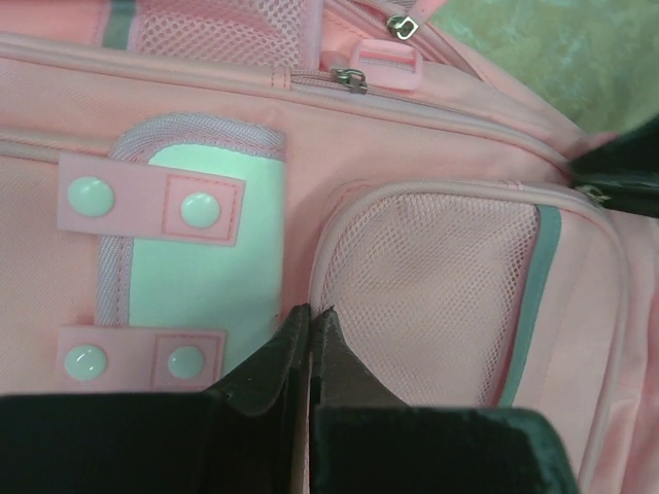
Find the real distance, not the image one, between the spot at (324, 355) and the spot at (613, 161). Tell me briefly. Measured point to point, the spot at (324, 355) and the spot at (613, 161) are 5.9 in apart.
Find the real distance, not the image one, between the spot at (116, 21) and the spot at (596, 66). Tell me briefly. Measured point to point, the spot at (116, 21) and the spot at (596, 66) are 10.8 in apart.
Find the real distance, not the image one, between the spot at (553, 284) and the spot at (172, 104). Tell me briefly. Measured point to point, the spot at (553, 284) and the spot at (172, 104) are 7.1 in apart.
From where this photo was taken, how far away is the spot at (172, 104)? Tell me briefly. Relative to the camera, the spot at (172, 104) sits at a depth of 6.2 in.
